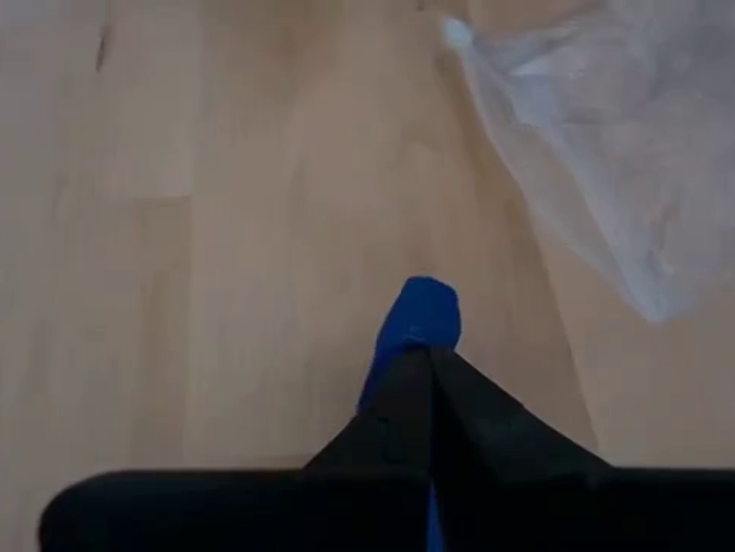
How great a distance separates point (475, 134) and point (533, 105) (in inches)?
1.23

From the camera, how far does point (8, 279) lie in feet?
0.552

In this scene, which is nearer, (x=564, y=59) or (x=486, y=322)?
(x=486, y=322)

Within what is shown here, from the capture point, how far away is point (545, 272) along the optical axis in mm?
175

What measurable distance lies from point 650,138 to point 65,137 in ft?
0.772

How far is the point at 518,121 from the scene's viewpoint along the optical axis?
20.4cm

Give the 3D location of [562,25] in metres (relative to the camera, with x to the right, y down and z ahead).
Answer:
(0.092, -0.118, 0.230)

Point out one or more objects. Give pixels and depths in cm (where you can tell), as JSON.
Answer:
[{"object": "blue strip", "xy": [417, 319]}, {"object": "bag", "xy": [654, 124], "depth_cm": 20.6}]

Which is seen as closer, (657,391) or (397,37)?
(657,391)

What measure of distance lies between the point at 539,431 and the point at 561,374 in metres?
0.103

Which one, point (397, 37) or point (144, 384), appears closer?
point (144, 384)

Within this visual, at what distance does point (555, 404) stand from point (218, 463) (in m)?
0.105

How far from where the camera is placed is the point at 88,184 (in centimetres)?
18.5

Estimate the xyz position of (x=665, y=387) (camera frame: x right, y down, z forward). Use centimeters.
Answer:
(9.8, 3.6, 15.9)

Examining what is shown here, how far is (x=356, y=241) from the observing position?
7.01 inches

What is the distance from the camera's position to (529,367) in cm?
16.0

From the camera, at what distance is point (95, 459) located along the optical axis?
0.145 metres

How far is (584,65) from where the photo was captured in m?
0.220
